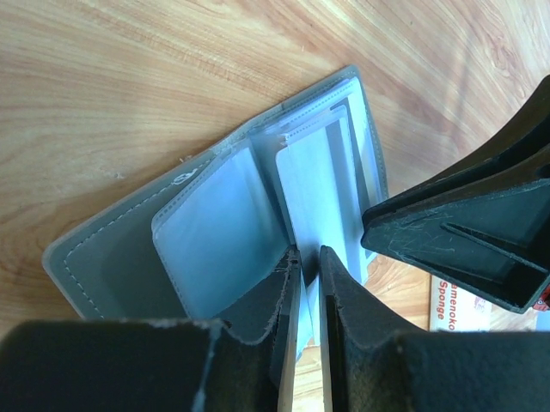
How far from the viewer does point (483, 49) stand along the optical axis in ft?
1.000

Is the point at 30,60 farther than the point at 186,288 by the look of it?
No

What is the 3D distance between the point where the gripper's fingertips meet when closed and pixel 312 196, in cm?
2.3

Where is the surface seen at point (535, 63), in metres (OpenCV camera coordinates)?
(0.322, -0.177, 0.426)

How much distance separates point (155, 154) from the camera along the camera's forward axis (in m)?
0.124

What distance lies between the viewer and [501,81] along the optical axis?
0.346 meters

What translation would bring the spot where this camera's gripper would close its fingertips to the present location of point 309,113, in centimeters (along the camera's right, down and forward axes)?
(0.1, -5.8, 0.7)

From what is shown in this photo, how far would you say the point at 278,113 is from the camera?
0.155 meters

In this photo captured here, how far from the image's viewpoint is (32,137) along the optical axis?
0.336 ft

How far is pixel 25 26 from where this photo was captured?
9.9 centimetres

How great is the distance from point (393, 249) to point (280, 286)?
0.084m

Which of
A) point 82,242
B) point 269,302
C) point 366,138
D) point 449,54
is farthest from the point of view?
point 449,54

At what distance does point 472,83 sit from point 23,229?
318 mm

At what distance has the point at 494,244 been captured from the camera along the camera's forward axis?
0.153 metres

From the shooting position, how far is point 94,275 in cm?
11.2

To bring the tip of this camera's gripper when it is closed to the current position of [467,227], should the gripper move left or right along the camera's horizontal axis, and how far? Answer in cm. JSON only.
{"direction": "right", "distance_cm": 7.0}

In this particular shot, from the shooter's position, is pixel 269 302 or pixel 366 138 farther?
pixel 366 138

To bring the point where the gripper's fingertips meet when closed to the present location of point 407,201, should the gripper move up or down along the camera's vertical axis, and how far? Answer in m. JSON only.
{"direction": "up", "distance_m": 0.021}

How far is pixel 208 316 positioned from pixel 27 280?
0.052 m

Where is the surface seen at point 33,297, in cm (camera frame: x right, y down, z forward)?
(-6.5, 2.5, 10.6)

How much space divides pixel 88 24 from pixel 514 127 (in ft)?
0.587

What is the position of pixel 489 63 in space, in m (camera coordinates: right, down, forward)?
(0.195, -0.130, 0.319)

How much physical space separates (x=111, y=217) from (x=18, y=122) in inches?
1.30

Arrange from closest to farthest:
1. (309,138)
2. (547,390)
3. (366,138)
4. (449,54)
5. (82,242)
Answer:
(547,390), (82,242), (309,138), (366,138), (449,54)

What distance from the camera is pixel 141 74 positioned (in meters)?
0.119

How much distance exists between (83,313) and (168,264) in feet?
0.086

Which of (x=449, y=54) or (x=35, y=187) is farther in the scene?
(x=449, y=54)
